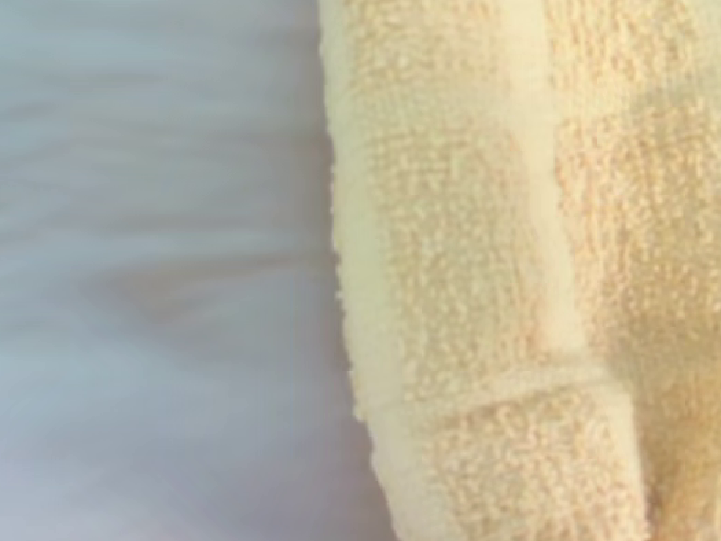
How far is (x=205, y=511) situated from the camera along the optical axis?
0.192 metres

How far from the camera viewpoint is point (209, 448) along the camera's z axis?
0.638 feet

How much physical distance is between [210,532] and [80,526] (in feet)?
0.095

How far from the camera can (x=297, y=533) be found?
0.643 ft

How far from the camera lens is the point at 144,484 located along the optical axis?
0.190 meters

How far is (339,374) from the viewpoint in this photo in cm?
20.4

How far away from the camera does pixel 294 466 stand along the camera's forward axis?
0.198 meters

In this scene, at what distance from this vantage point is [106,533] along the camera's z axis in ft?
0.613

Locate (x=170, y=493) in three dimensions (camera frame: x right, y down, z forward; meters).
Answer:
(-0.044, 0.052, 0.191)

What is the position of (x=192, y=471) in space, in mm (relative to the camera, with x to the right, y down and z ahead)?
(-39, 47, 193)

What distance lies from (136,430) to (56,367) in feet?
0.077

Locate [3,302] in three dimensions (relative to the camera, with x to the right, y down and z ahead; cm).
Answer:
(-8.3, 0.7, 19.0)

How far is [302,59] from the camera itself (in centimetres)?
21.6

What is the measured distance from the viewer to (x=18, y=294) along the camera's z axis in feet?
0.628
